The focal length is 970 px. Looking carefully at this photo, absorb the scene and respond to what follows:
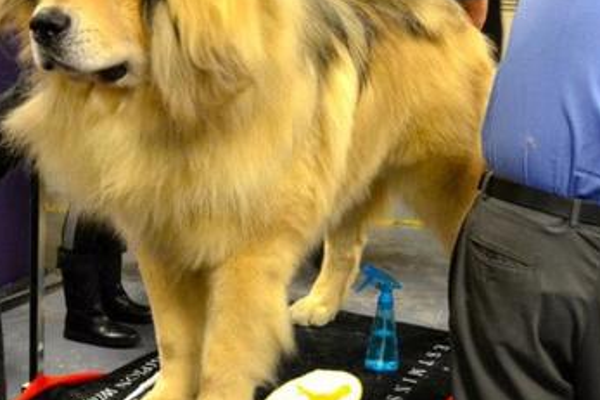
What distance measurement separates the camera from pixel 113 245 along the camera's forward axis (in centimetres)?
389

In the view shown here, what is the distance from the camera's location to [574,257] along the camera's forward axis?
165 cm

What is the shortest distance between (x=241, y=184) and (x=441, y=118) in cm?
74

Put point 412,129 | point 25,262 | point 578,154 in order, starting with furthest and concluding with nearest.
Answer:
point 25,262, point 412,129, point 578,154

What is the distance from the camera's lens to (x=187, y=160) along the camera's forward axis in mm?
1716

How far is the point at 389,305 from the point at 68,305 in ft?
6.28

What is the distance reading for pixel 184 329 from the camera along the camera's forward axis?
1.98 metres

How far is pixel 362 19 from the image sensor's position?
2187mm

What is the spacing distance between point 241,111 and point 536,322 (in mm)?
621

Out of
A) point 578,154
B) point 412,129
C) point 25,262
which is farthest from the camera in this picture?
point 25,262

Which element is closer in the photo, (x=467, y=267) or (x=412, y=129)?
(x=467, y=267)

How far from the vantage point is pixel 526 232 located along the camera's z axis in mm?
1670

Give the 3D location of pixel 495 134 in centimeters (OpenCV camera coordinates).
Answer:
(35, -12, 174)

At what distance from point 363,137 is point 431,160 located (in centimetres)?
26

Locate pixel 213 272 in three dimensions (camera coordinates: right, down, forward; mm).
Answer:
(-165, 138, 1854)

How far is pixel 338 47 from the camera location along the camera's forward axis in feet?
6.56

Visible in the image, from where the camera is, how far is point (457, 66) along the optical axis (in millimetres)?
2368

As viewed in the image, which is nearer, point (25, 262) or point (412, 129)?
point (412, 129)

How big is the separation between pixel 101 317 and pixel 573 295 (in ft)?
8.34

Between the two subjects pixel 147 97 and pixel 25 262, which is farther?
pixel 25 262

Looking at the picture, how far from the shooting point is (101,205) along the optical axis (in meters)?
1.82

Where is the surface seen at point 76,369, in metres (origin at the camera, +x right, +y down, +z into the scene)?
(-0.82, 0.63, 3.59)

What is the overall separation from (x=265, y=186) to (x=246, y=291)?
201 millimetres
